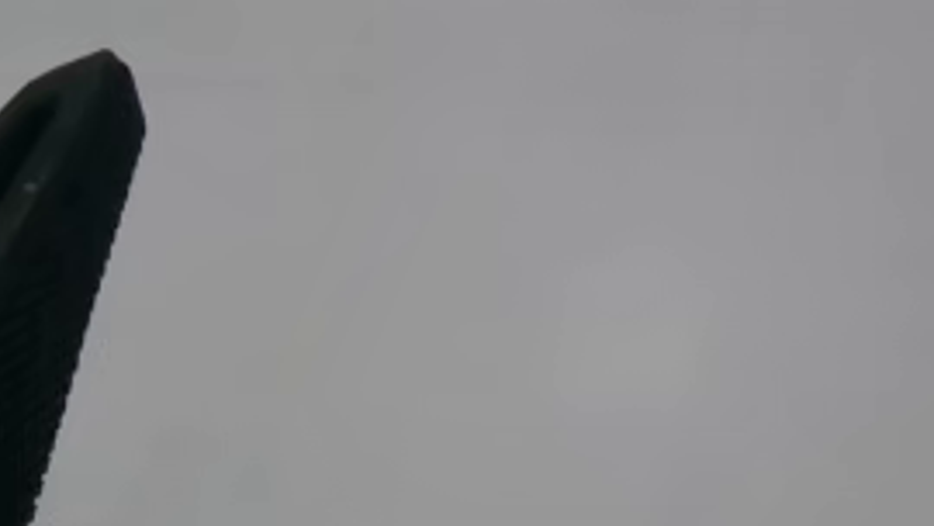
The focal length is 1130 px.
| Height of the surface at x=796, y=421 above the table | 0.0 inches |
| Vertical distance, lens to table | 8.9 inches |
